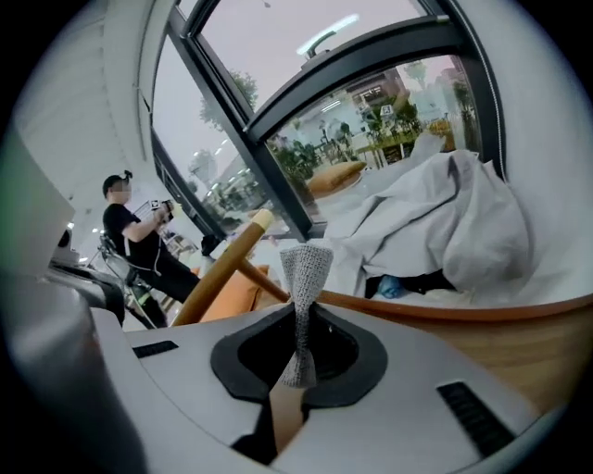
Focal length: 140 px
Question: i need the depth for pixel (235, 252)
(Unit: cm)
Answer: 16.5 centimetres.

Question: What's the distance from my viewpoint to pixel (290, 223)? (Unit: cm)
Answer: 80.3 centimetres.

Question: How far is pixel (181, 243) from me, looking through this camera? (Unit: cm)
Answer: 240.4 centimetres.

